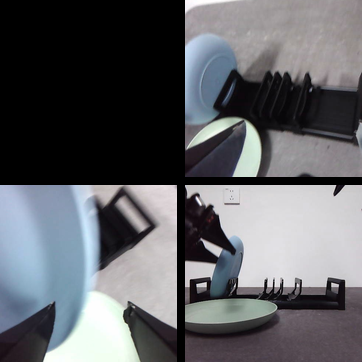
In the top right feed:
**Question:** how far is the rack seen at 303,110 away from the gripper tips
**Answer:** Distance from the fingertips to the rack seen at 303,110: 26.8 centimeters.

